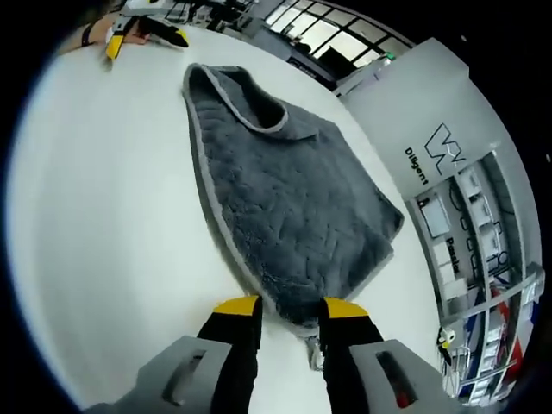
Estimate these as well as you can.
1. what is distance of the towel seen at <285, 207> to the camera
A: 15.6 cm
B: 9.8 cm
A
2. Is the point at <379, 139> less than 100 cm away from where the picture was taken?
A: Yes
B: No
B
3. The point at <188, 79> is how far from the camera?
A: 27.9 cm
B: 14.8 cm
B
